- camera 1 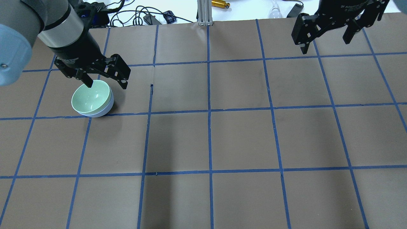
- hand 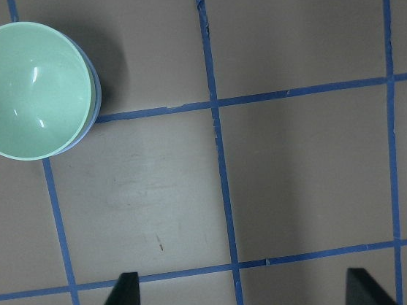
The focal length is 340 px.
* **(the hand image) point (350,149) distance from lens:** 47 centimeters.
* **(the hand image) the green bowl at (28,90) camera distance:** 44 centimeters.
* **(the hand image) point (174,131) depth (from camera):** 47 centimeters.
